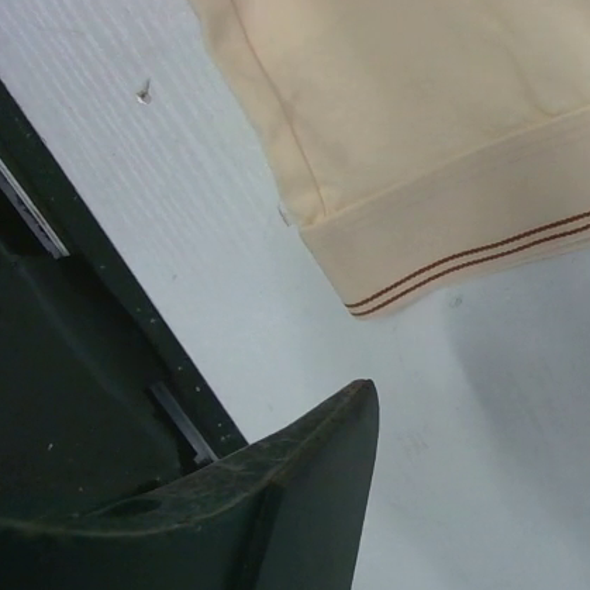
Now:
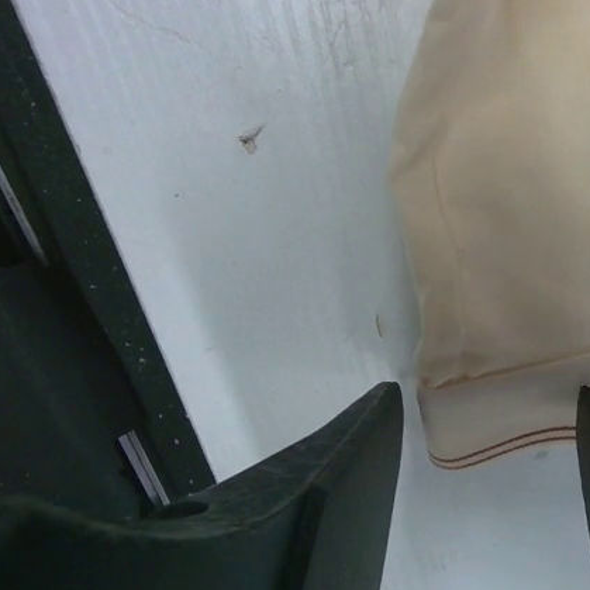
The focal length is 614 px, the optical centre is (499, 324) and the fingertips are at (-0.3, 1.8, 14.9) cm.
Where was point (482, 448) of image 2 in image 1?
[383, 288]
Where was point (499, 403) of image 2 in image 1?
[374, 236]
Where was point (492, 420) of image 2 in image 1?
[376, 255]
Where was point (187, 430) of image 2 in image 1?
[197, 374]
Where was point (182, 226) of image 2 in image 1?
[125, 178]
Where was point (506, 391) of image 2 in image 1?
[374, 221]
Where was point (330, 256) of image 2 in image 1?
[227, 167]
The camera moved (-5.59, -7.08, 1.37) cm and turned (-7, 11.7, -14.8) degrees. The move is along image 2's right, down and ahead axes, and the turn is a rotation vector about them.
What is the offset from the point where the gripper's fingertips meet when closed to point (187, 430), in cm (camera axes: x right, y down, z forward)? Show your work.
In image 1: (197, 374)
Lens distortion: small
With the camera's turn undone = (197, 374) rotated by (7, -11.7, 14.8) degrees = (27, 193)
Disparity in y = 193 − 430 = -237 px
Pixels from centre = 193 − 324 = -131 px
Depth = (focal length × move down − pixels from centre × move ahead) ÷ disparity = (614 × (-7.08) − (-131) × 1.37) ÷ (-237) = (-4347.12 − (-179.47)) ÷ (-237) = -4167.65 ÷ (-237) = 17.6 cm
Right of the camera = (x − centre x) × depth ÷ focal length = (187 − 499) × 17.6 ÷ 614 = -8.9 cm
Down from the camera = (y − centre y) × depth ÷ focal length = (430 − 324) × 17.6 ÷ 614 = 3.0 cm
Offset = (right, down, depth) − fingertips = (-8.9, 3.0, 17.6) − (-0.3, 1.8, 14.9) = (-8.6, 1.2, 2.7) cm
Is that point where the fingertips would close? no
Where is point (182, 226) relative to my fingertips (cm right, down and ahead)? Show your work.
In image 1: (125, 178)
Lens distortion: small
With the camera's turn undone = (125, 178) rotated by (7, -11.7, 14.8) degrees = (-25, -67)
Disparity in y = -67 − 226 = -293 px
Pixels from centre = -67 − 324 = -391 px
Depth = (focal length × move down − pixels from centre × move ahead) ÷ disparity = (614 × (-7.08) − (-391) × 1.37) ÷ (-293) = (-4347.12 − (-535.67)) ÷ (-293) = -3811.45 ÷ (-293) = 13.0 cm
Right of the camera = (x − centre x) × depth ÷ focal length = (182 − 499) × 13.0 ÷ 614 = -6.7 cm
Down from the camera = (y − centre y) × depth ÷ focal length = (226 − 324) × 13.0 ÷ 614 = -2.1 cm
Offset = (right, down, depth) − fingertips = (-6.7, -2.1, 13.0) − (-0.3, 1.8, 14.9) = (-6.4, -3.9, -1.9) cm
Is that point where the fingertips would close? no
